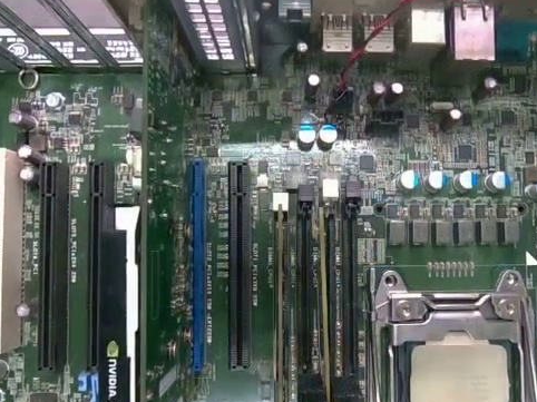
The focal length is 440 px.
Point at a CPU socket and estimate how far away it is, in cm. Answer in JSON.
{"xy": [460, 381], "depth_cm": 19.2}
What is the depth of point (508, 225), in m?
0.196
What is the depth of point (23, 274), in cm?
19.3
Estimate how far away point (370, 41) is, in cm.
18.9
